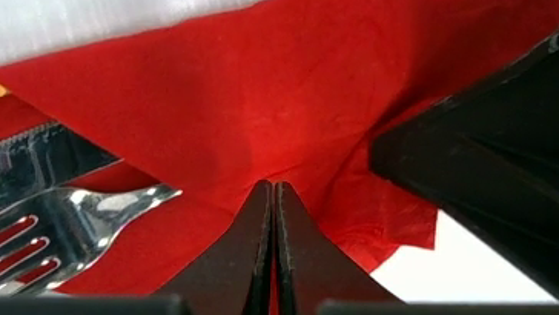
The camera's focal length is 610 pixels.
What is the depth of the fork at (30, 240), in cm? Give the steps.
Real size ≈ 2.6 cm
Endpoints: (12, 205), (53, 286)
Size in the image = √((53 - 12)² + (286 - 205)²) = 91 px
Depth = focal length × real size / size in the image = 610 × 2.6 / 91 = 17.4 cm
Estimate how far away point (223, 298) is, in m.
0.08
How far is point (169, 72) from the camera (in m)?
0.17
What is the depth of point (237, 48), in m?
0.17
